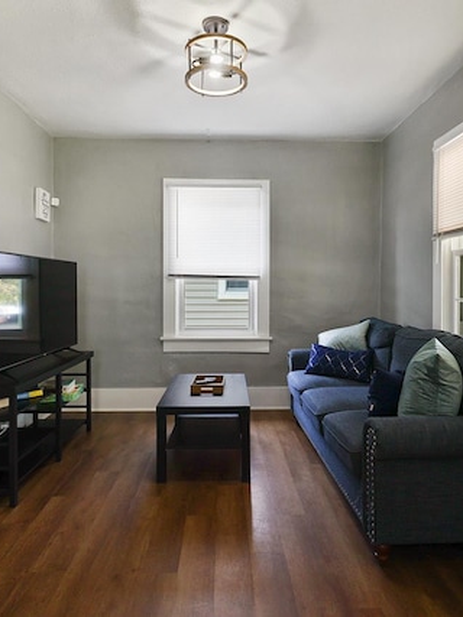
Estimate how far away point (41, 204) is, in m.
3.705
